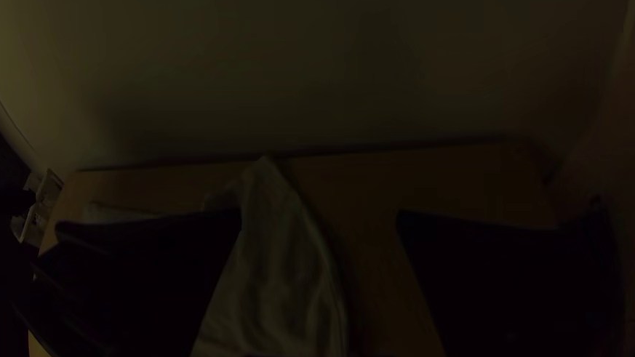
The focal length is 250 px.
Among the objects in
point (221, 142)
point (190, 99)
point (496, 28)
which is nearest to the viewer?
point (496, 28)

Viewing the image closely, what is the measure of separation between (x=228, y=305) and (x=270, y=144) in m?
0.258

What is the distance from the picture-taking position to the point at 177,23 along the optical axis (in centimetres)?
22.7

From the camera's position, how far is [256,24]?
0.237 meters

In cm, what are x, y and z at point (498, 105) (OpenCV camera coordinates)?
(28.3, -10.6, 30.3)

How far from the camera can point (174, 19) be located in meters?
0.221

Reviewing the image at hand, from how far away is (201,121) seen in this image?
37.1 cm

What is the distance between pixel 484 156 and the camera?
1.028 feet

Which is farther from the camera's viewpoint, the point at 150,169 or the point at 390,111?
the point at 150,169

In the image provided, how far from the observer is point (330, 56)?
0.891ft

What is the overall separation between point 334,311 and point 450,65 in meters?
0.325

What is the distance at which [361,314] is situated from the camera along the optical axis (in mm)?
239

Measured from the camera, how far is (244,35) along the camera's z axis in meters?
0.249

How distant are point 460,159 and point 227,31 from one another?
0.357 meters

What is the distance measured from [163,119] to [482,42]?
0.504m

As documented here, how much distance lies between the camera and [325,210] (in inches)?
12.64

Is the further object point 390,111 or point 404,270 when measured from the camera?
point 390,111

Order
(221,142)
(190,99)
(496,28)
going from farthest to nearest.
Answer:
(221,142) → (190,99) → (496,28)

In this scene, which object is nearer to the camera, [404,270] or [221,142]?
[404,270]

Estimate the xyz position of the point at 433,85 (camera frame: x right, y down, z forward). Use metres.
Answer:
(0.156, -0.122, 0.292)

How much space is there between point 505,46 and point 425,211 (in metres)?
0.246

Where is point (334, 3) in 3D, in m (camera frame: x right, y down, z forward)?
(0.017, -0.182, 0.214)

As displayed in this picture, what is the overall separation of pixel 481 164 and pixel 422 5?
235 millimetres
